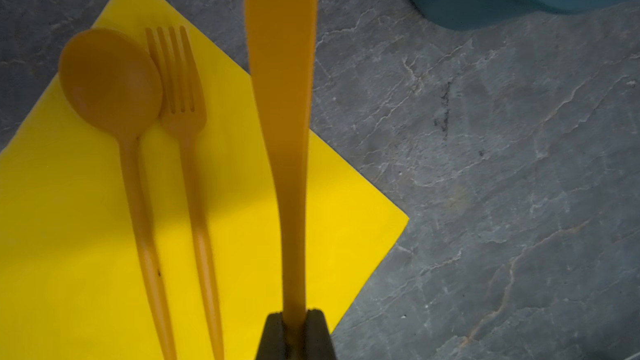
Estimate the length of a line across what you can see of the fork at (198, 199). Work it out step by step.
Actual size ≈ 16.7 cm
Opposite edges: (168, 27), (223, 343)
Size in pixels = √((223 − 168)² + (343 − 27)²) = 321 px
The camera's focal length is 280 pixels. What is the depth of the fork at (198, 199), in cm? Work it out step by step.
Depth = focal length × actual size ÷ size in pixels = 280 × 16.7 ÷ 321 = 14.6 cm
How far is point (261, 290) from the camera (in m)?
0.169
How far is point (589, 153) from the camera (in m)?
0.214
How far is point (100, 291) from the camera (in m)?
0.150
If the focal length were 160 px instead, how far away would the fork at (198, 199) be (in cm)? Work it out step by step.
Depth = focal length × actual size ÷ size in pixels = 160 × 16.7 ÷ 321 = 8.3 cm
